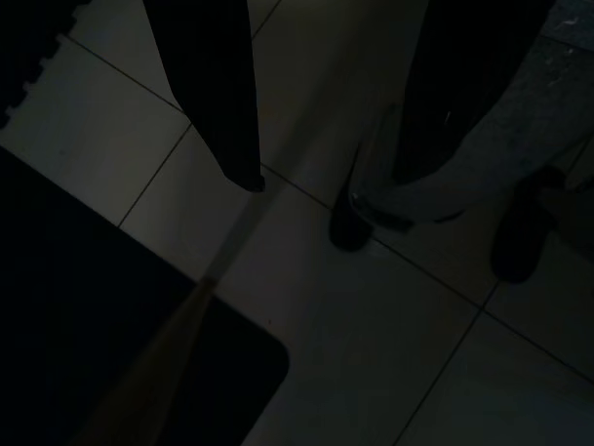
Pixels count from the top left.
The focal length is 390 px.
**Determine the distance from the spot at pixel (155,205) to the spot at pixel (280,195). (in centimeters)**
22.1 centimeters.

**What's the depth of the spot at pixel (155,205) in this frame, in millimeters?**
680 millimeters.

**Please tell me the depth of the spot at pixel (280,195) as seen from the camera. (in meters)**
0.659 meters.

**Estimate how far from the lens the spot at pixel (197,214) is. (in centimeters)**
66.9 centimeters.

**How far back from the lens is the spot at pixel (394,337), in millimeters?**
618 millimeters.

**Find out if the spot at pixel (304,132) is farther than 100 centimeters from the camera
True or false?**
False.

